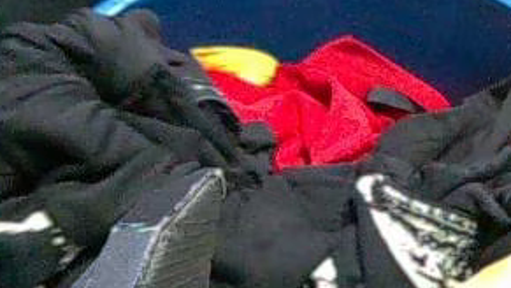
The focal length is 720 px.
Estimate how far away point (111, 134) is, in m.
0.26
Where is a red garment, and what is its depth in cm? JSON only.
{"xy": [322, 118], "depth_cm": 43.6}
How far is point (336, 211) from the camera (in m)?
0.33
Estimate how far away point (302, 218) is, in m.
0.30
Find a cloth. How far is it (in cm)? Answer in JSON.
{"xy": [246, 62], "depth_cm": 49.0}
